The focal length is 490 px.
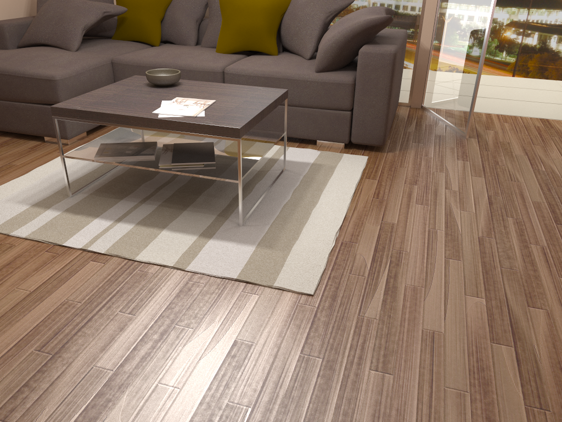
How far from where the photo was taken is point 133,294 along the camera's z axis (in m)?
2.11

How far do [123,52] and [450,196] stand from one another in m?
2.98

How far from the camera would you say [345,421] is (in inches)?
60.9

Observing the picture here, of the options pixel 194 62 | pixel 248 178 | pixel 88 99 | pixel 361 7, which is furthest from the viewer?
pixel 361 7

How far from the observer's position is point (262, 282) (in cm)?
219

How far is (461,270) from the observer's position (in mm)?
2321

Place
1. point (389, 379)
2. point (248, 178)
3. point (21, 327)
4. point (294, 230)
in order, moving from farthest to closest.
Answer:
point (248, 178), point (294, 230), point (21, 327), point (389, 379)

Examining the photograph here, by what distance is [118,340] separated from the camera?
185cm

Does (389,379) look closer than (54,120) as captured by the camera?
Yes

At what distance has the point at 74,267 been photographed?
228 cm

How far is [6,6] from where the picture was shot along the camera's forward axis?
15.4 feet

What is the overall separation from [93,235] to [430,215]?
6.12ft

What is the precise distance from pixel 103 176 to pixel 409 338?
7.32 ft

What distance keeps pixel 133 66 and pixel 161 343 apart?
280cm

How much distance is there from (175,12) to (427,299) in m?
3.71

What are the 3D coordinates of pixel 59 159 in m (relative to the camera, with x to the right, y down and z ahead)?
(-1.57, -0.37, 3.46)

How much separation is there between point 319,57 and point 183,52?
124cm

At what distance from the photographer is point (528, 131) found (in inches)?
168

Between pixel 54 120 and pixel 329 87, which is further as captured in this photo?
pixel 329 87

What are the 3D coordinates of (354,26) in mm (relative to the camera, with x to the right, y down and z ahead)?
(520, -1297, 3427)

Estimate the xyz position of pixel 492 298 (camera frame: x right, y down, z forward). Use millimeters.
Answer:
(926, 383, 2131)

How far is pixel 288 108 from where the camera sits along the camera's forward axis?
3.74 m

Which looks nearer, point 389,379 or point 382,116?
point 389,379
